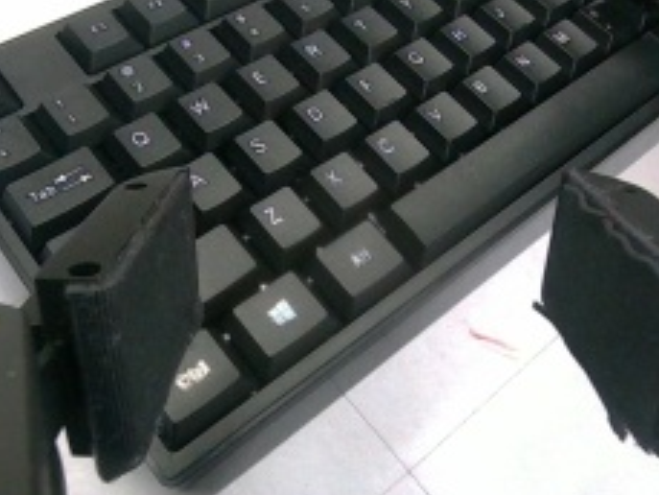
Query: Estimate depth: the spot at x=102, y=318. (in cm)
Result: Close to 7.6 cm.
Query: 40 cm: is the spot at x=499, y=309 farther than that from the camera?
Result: No.
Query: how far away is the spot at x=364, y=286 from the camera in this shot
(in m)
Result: Estimated at 0.145 m.
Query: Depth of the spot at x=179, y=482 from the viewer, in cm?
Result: Roughly 12.5 cm.
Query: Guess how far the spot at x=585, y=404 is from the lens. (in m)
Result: About 0.155 m from the camera.
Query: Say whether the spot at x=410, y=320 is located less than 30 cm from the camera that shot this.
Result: Yes.
